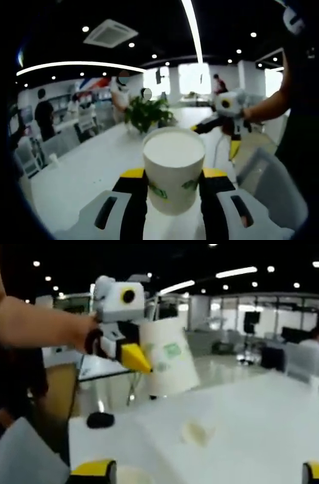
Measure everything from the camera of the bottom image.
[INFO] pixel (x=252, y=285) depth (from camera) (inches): 210
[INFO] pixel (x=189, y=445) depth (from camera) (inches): 17
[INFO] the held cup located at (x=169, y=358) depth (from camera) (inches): 8
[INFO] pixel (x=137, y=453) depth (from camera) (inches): 16
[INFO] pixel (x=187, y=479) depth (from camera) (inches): 13
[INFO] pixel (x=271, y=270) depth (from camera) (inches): 143
